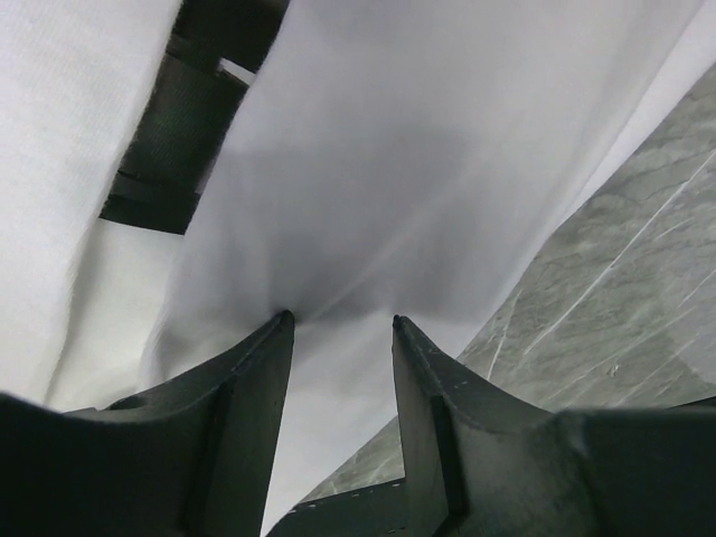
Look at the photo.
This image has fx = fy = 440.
The camera sees the spot at pixel x=441, y=307 at a depth of 16.8 cm.
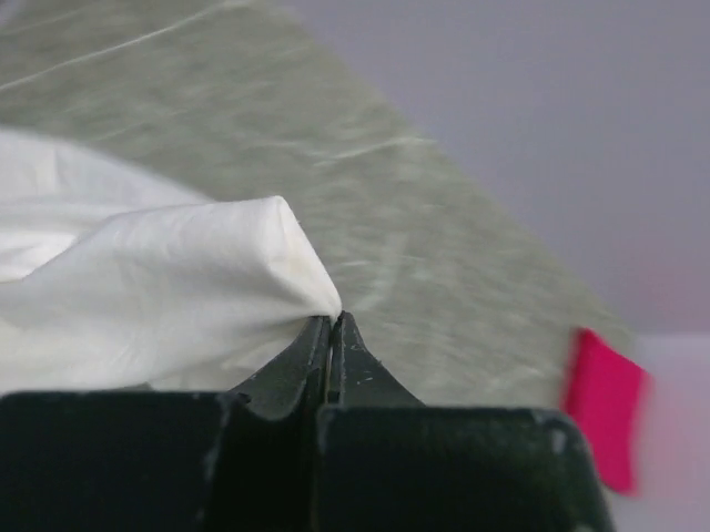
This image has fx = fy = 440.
The camera sees the spot at pixel x=286, y=183 at a depth of 52.0 cm.
